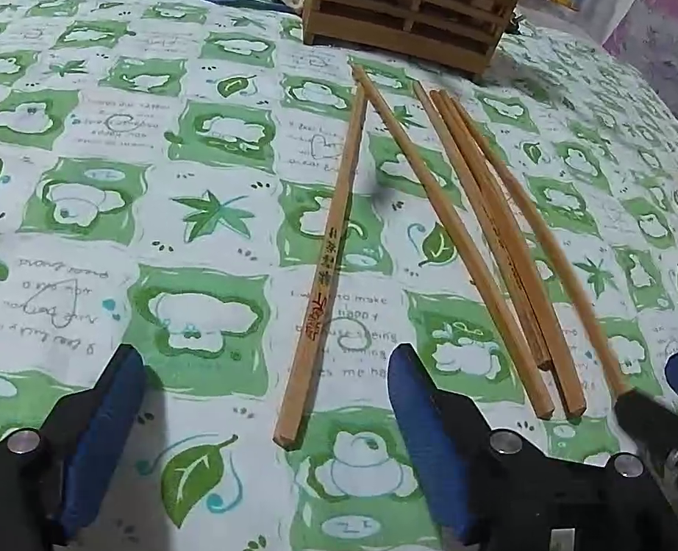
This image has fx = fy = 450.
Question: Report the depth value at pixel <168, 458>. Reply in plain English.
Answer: Around 4.1 in.

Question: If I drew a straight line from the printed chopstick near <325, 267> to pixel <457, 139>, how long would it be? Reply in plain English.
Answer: The distance is about 5.2 in.

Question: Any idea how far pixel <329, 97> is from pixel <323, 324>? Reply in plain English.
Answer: Around 5.6 in.

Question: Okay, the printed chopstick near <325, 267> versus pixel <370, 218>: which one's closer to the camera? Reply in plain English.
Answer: The printed chopstick near <325, 267> is closer.

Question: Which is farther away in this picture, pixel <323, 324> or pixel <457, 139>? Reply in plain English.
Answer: My answer is pixel <457, 139>.

